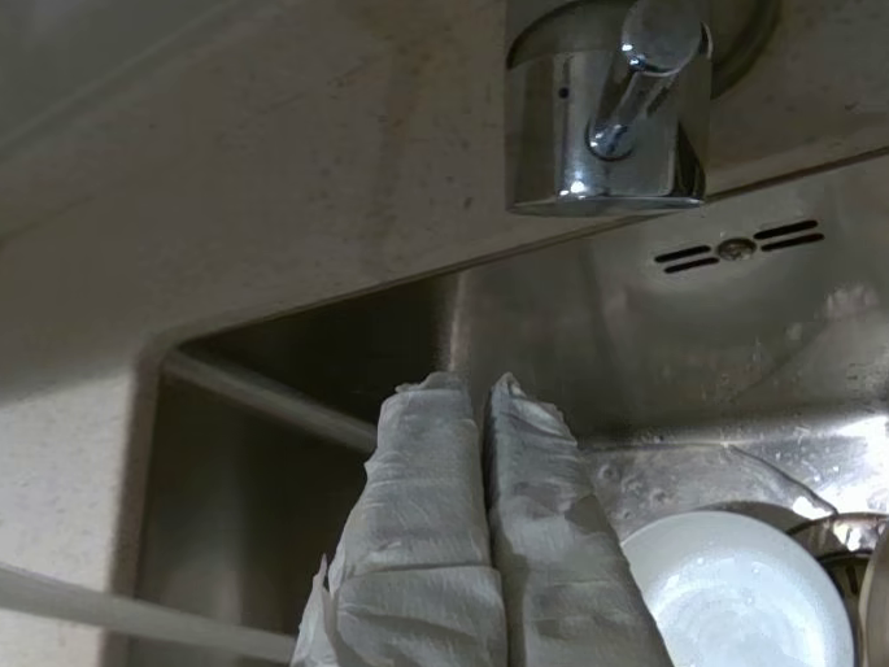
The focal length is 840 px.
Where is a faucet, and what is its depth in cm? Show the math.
Location: (639, 173)
Edge pixels: (508, 103), (709, 103)
Size in the image = 709 − 508 = 201 px
True size ≈ 4.3 cm
Depth = focal length × true size / size in the image = 840 × 4.3 / 201 = 18.0 cm
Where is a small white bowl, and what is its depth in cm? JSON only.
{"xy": [736, 588], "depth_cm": 35.5}
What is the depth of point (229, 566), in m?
0.377
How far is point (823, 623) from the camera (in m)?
0.332
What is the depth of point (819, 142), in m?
0.203
